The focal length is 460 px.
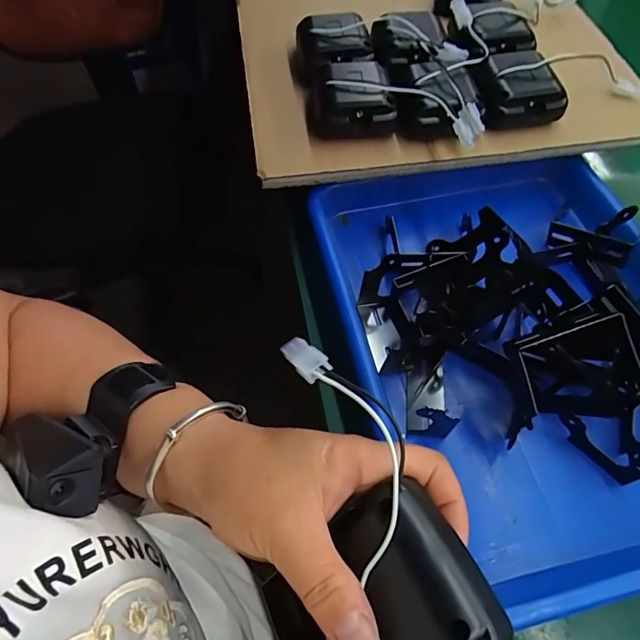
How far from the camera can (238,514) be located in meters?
0.184

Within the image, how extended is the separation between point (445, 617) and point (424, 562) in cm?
1.8

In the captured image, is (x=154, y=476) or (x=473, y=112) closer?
(x=154, y=476)

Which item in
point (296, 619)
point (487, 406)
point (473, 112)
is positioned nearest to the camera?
point (296, 619)

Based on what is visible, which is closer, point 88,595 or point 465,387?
point 88,595

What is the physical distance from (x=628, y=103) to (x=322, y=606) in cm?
46.2

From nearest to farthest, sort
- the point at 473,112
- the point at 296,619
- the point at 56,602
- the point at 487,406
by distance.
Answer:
the point at 56,602
the point at 296,619
the point at 487,406
the point at 473,112

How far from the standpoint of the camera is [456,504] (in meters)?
0.193

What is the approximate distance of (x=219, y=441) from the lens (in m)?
0.204

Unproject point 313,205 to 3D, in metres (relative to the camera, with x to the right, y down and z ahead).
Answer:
(-0.005, -0.092, 0.366)

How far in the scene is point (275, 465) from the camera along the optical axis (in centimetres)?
19.2

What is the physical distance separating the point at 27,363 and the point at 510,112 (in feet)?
1.270

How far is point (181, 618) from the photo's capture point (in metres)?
0.220

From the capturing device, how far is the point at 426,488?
19.7 cm

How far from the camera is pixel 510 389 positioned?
1.019 ft

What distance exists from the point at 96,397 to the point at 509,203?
0.364 meters

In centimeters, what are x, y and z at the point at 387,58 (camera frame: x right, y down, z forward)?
(5.8, -22.6, 39.4)

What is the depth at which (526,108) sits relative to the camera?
36.7 centimetres

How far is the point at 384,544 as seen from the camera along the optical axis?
17.4cm

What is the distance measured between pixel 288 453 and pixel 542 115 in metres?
0.342

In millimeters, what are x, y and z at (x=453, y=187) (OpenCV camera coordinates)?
(119, -118, 404)

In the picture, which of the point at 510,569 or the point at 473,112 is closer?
the point at 510,569

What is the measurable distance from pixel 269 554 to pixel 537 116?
1.227 ft
